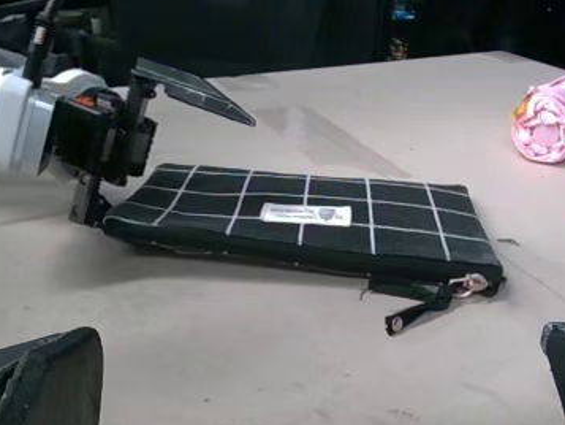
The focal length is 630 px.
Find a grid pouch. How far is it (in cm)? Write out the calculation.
Pixel: (407, 235)
Endpoints: (111, 236), (500, 265)
Size in the image = sqrt((500 - 111)^2 + (265 - 236)^2) = 390 px
True size: about 21.6 cm
Distance from the camera = focal length * true size / size in the image = 630 * 21.6 / 390 = 34.9 cm
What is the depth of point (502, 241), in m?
0.383
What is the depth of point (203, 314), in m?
0.315
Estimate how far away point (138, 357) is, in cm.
28.5
